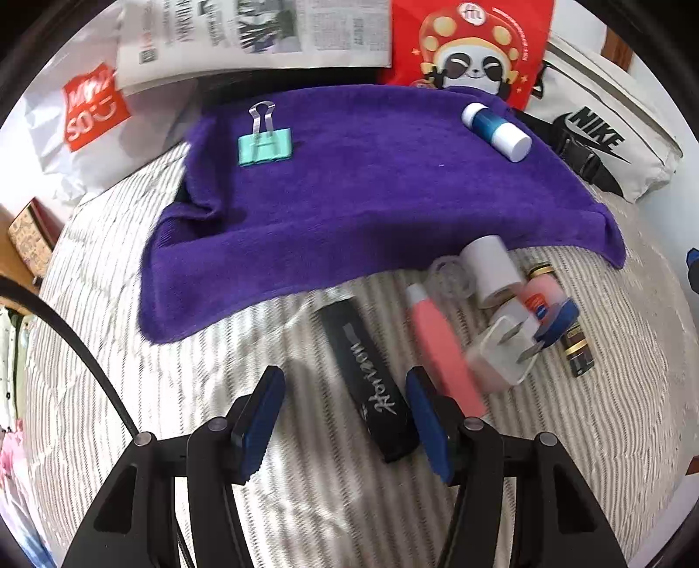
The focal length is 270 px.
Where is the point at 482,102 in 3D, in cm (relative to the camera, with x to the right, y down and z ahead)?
(16.5, -23.8, 22.0)

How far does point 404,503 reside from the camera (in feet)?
0.313

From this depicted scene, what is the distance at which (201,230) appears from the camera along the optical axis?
5.35 inches

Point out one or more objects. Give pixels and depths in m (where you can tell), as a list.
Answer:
- white bag (94, 107)
- purple towel (350, 197): 0.172 m
- black case (369, 385): 0.112 m
- striped bedding (131, 350): 0.128 m

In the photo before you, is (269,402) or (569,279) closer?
(269,402)

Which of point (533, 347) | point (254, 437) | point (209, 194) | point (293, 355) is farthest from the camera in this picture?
point (209, 194)

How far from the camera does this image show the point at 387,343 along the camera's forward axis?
132 mm

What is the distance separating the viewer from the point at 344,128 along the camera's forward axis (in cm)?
21.7

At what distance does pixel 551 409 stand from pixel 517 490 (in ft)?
0.272

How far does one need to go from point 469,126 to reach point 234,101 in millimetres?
253

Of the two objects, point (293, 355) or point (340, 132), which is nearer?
point (293, 355)

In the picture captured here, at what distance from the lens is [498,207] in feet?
0.412

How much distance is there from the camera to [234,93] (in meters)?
0.214

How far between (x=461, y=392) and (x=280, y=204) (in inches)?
6.12

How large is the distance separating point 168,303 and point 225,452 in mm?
93

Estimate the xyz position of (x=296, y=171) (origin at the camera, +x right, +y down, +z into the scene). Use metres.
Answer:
(-0.037, -0.100, 0.185)

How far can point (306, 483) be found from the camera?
0.330 feet

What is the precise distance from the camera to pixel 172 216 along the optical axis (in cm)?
12.2
